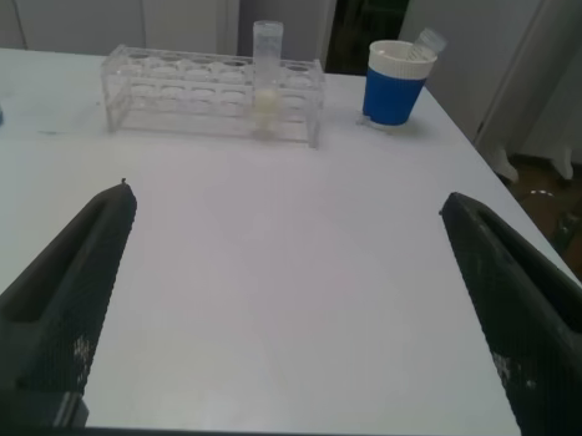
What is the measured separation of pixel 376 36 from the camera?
8.289ft

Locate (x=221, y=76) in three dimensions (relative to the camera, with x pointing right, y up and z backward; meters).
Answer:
(-0.078, 0.157, -0.445)

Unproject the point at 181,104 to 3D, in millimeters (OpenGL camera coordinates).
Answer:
(-128, 133, -463)

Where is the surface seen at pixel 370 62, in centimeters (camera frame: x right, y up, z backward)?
(9.3, 18.3, -48.6)

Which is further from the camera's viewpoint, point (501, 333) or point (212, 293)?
point (212, 293)

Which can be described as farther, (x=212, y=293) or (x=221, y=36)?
(x=221, y=36)

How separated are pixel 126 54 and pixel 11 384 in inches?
18.33

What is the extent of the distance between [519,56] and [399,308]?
4.821 ft

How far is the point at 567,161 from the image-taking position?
185.3cm

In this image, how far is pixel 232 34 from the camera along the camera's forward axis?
1.048 meters

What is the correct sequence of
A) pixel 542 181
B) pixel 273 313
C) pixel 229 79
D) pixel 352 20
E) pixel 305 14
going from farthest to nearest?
pixel 352 20
pixel 542 181
pixel 305 14
pixel 229 79
pixel 273 313

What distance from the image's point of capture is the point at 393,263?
0.331 metres

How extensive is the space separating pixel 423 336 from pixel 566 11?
5.344ft

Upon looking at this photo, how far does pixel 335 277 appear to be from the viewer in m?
0.312

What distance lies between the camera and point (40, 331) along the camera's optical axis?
0.068 metres

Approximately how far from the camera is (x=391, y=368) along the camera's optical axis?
0.258 meters

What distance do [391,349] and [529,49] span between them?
153.0cm

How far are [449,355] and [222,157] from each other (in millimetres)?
278

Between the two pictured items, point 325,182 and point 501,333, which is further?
point 325,182

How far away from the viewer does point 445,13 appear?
4.621 feet

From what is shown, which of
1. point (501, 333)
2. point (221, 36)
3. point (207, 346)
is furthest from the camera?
point (221, 36)

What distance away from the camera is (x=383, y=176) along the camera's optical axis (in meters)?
0.434

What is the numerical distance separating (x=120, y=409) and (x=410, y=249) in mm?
248
